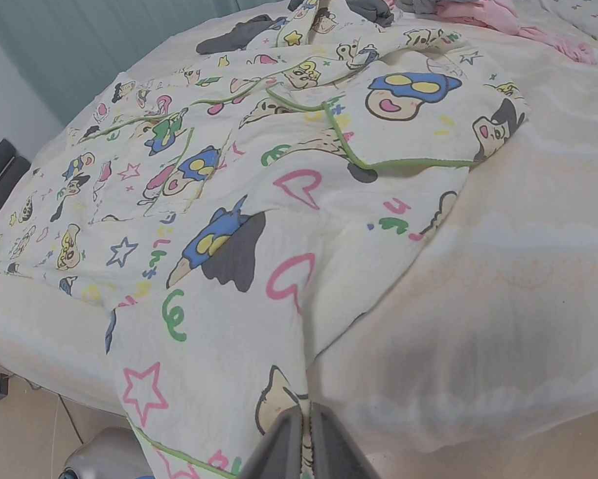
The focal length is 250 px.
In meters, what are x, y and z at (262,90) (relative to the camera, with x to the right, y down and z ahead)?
(-0.033, -0.136, 0.216)

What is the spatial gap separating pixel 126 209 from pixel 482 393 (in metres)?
0.237

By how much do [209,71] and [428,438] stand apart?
0.452 meters

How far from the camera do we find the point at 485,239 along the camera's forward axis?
0.331 ft

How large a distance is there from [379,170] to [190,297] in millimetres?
105

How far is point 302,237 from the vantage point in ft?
0.333

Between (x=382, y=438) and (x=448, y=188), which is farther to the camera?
(x=448, y=188)

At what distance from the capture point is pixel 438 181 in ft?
0.386

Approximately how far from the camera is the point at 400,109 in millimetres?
126

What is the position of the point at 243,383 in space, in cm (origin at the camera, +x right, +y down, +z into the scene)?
(-1.9, 5.0, 7.8)

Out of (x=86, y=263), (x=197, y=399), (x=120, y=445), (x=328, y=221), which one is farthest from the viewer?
(x=120, y=445)

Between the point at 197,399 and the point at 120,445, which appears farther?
the point at 120,445

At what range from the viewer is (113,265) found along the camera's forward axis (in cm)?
14.0

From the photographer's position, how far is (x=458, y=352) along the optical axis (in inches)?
3.22

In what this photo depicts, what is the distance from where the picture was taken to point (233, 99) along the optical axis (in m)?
0.217

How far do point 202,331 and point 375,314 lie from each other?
0.068 metres

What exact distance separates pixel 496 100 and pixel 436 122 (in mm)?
54

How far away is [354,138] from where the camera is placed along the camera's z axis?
0.125 metres

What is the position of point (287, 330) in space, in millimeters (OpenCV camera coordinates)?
(-4, 30, 82)

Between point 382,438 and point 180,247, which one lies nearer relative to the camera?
point 382,438

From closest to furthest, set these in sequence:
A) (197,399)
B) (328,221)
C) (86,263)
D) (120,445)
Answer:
(197,399), (328,221), (86,263), (120,445)

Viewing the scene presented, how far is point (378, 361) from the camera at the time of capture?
86 mm

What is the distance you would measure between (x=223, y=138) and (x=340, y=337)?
0.533 ft
